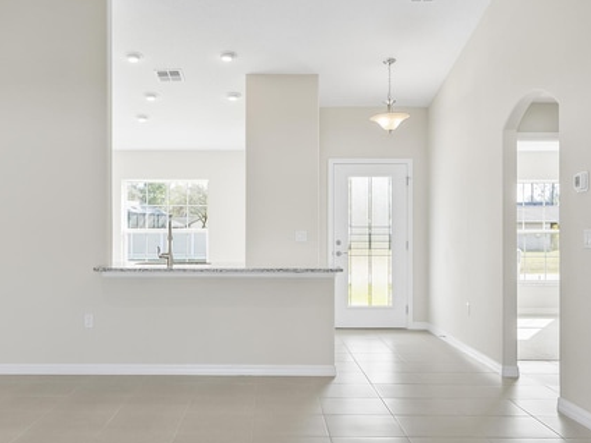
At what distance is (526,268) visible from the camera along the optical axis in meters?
8.70

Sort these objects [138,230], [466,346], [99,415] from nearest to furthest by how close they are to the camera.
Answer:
1. [99,415]
2. [466,346]
3. [138,230]

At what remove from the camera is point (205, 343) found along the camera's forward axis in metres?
4.26

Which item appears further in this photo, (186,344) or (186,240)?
(186,240)

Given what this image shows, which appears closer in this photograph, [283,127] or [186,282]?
[186,282]

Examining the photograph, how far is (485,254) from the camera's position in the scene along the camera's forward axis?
4949mm

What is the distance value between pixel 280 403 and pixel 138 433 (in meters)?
1.01

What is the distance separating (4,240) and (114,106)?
3.26 m

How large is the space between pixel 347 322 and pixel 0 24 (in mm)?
4988

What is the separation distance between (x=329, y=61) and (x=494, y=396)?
142 inches

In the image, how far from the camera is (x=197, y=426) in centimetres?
306

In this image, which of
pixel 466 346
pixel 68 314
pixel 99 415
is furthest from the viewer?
pixel 466 346

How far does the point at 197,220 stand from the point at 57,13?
549 cm

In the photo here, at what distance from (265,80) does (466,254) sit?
111 inches

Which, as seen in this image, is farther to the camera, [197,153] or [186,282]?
[197,153]

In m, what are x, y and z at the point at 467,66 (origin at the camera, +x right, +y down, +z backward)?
(1.71, -1.55, -5.54)

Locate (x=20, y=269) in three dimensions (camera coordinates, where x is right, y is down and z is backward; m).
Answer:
(-2.24, 0.39, -4.17)

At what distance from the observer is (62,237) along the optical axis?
4201 millimetres

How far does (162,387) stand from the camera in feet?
12.6

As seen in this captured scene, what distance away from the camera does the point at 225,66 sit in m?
5.75

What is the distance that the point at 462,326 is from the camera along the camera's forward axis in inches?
221

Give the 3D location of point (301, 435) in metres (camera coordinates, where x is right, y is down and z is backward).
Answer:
(0.03, 1.20, -2.98)

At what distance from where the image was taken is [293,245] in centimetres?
585
